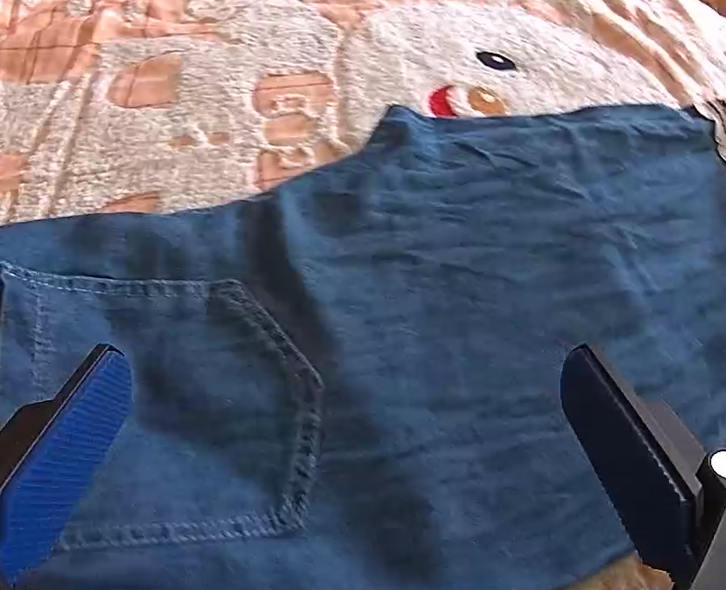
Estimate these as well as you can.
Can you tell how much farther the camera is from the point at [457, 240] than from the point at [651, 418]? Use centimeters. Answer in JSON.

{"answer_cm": 15.1}

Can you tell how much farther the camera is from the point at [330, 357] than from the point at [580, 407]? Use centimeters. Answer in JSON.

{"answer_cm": 10.2}

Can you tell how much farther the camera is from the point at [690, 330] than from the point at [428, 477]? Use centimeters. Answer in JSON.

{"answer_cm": 4.2}

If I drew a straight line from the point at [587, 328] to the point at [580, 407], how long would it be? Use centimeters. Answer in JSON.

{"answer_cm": 13.6}

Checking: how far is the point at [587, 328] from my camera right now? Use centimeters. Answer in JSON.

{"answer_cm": 22.1}

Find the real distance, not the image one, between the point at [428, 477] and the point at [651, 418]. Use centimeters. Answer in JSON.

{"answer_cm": 11.5}

